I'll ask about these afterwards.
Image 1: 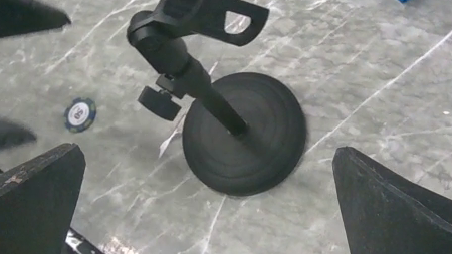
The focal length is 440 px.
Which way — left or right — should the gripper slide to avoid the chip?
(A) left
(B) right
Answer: (B) right
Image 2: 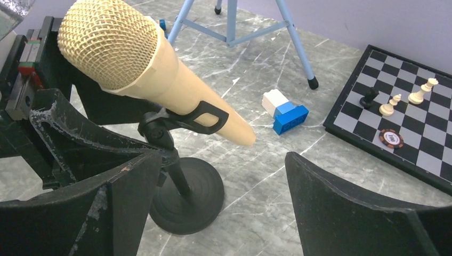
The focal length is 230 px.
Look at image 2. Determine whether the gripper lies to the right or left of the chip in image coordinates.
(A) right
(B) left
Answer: (B) left
